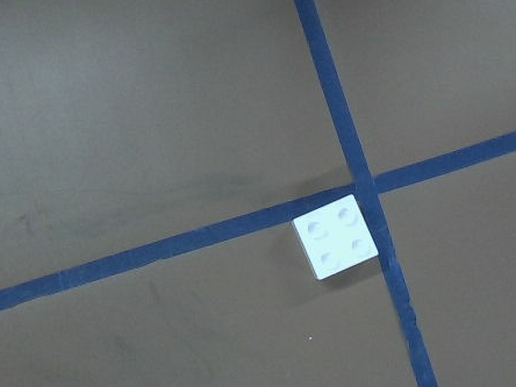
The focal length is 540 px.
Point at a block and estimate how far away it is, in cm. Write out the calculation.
Pixel: (335, 236)
Edges: (322, 207), (348, 267)
Size in pixels = √((348 − 322)² + (267 − 207)²) = 65 px
Physical size ≈ 3.1 cm
Depth = focal length × physical size ÷ size in pixels = 540 × 3.1 ÷ 65 = 25.8 cm
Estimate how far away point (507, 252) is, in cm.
28.3
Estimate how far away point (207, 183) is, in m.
0.278
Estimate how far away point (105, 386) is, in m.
0.272
